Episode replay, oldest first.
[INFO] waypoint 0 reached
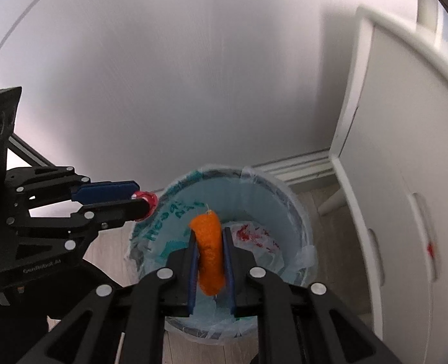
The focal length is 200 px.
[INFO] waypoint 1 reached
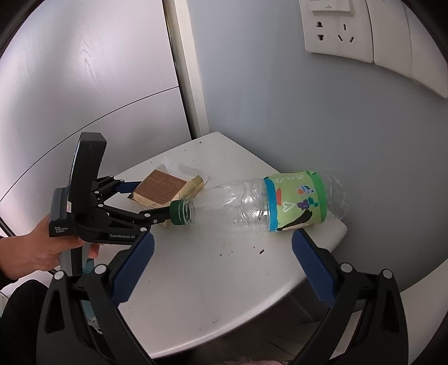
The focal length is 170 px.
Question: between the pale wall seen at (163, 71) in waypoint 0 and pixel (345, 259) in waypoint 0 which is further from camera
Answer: pixel (345, 259) in waypoint 0

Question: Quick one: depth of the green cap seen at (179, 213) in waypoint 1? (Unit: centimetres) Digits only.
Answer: 16.9

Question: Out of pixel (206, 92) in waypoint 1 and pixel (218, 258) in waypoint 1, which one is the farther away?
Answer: pixel (206, 92) in waypoint 1

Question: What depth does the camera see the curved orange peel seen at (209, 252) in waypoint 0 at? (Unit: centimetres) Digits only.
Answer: 10.2

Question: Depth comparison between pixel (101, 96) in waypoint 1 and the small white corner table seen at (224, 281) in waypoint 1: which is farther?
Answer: pixel (101, 96) in waypoint 1

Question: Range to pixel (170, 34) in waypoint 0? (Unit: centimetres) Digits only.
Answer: 19.4

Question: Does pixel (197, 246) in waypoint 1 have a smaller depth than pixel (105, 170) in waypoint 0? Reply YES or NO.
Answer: YES

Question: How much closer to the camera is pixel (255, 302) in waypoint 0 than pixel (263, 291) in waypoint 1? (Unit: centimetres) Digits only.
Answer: 7.1

